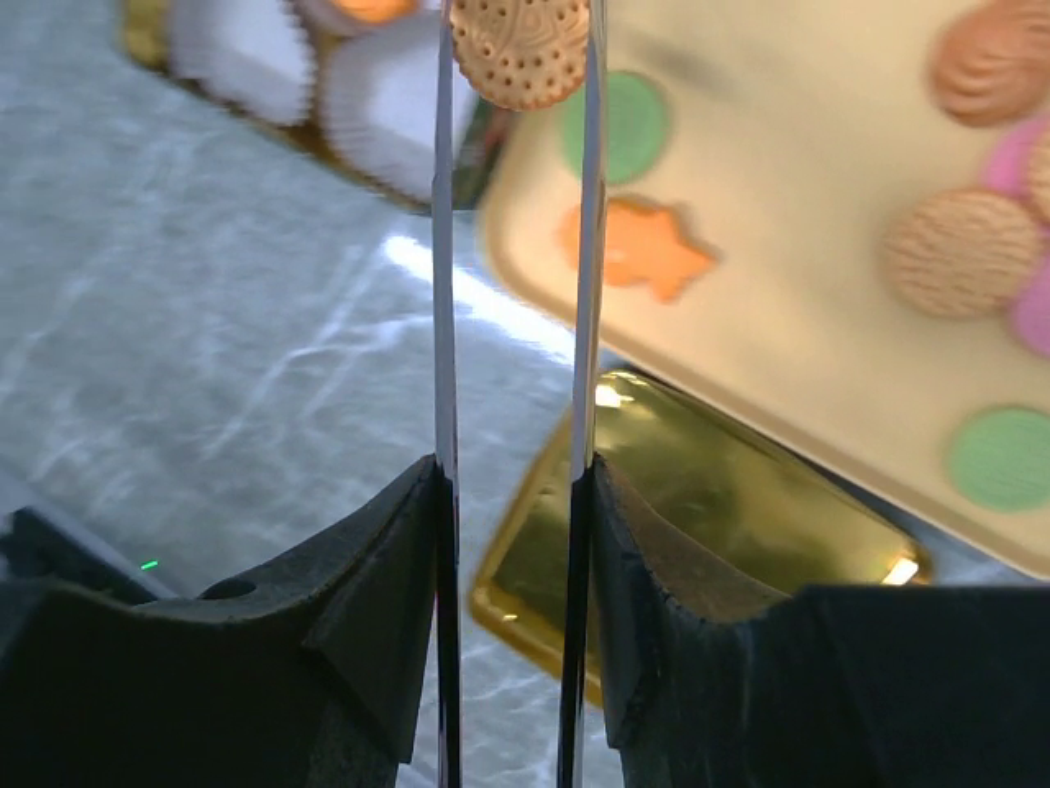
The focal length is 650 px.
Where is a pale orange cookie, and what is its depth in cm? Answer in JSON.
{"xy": [963, 253], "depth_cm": 23.3}
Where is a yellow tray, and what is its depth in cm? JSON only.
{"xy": [811, 135], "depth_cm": 25.0}
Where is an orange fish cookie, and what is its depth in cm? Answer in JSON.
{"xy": [647, 250], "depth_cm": 26.9}
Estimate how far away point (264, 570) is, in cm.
8.5
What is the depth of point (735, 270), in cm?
27.3
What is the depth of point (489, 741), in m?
0.403
